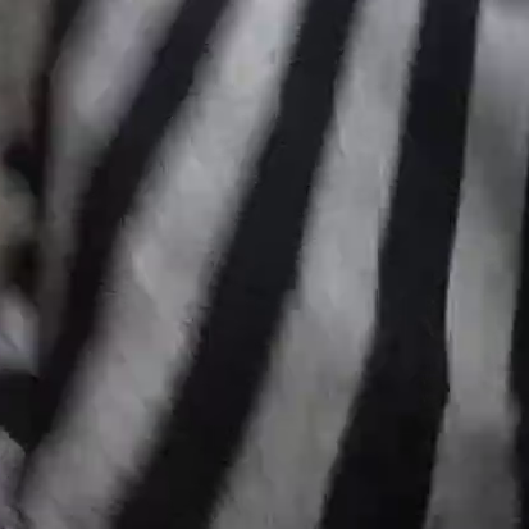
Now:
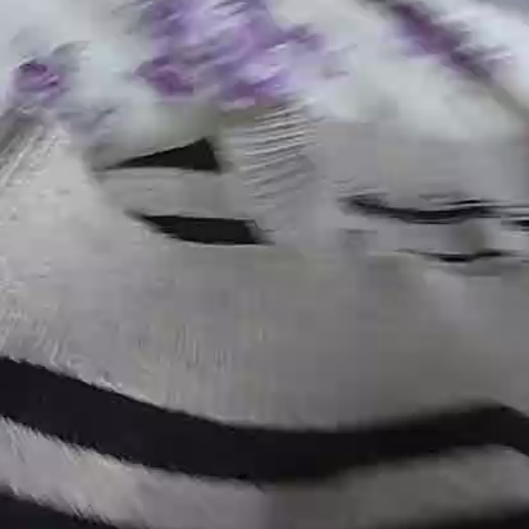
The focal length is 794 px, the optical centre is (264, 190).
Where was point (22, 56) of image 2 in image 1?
out of view
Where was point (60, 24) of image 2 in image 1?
out of view
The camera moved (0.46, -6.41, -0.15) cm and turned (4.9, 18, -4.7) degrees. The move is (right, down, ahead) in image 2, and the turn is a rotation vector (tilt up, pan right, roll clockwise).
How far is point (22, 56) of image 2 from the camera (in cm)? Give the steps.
Match in image 1: out of view, so can't triangulate
Estimated depth ≈ 25.1 cm
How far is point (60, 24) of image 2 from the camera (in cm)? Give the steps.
Match in image 1: out of view, so can't triangulate
Estimated depth ≈ 26.2 cm
